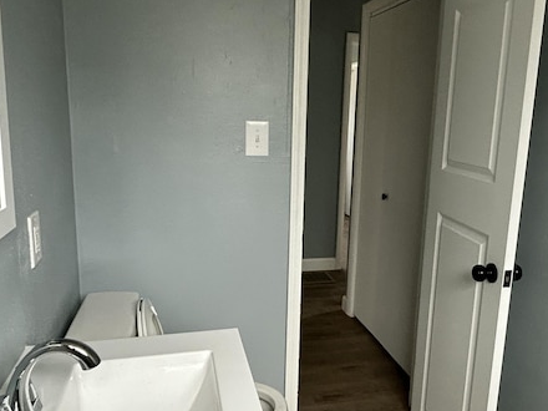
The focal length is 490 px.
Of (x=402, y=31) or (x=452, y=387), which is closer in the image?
(x=452, y=387)

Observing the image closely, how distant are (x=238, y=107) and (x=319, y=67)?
2.40m

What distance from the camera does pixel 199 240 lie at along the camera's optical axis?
183cm

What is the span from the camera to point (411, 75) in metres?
2.42

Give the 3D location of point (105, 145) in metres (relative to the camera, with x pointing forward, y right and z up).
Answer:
(1.71, -0.57, 0.20)

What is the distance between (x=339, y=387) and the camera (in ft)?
8.04

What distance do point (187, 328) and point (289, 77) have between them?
101cm

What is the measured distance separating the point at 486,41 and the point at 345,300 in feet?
7.36

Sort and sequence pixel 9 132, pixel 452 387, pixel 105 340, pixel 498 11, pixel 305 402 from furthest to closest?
pixel 305 402 → pixel 452 387 → pixel 498 11 → pixel 105 340 → pixel 9 132

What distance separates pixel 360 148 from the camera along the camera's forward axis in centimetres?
312

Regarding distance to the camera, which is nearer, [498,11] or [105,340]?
[105,340]

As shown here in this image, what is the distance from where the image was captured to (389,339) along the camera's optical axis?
2.75 meters

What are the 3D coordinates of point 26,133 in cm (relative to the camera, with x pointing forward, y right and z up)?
(116, -56, 16)

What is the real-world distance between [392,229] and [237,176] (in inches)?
48.0

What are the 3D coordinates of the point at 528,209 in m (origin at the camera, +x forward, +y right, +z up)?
(1.58, 0.85, -0.01)

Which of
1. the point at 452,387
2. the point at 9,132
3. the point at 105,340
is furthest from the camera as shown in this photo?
the point at 452,387

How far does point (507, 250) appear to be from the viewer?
4.61 ft

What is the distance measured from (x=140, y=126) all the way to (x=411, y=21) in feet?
4.85

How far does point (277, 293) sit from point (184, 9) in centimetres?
107

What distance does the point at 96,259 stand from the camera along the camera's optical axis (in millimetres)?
1776

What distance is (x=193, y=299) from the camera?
1.87 meters

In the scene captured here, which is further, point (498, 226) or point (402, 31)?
point (402, 31)

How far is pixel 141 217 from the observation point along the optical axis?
178 cm
